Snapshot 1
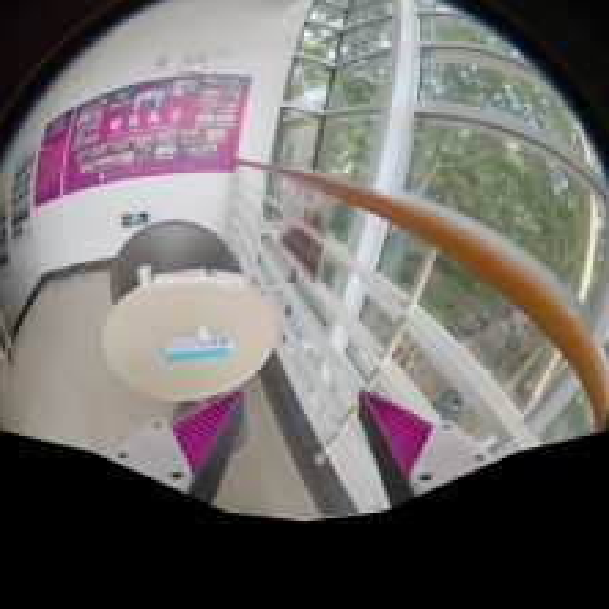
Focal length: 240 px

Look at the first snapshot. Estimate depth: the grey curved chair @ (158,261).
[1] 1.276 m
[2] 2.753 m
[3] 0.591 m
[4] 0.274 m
[1]

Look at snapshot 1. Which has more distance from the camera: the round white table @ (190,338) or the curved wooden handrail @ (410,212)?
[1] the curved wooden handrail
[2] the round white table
[2]

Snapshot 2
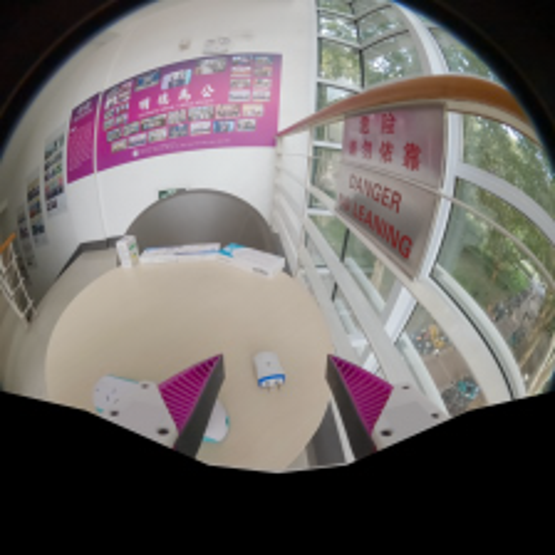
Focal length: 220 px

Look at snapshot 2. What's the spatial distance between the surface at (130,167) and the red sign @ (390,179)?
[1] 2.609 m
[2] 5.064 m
[1]

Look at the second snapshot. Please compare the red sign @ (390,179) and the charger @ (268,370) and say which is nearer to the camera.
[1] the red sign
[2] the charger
[2]

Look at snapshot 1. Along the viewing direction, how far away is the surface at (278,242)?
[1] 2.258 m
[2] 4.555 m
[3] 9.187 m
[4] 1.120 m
[4]

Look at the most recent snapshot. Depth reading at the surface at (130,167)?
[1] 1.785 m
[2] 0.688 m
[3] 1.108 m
[1]

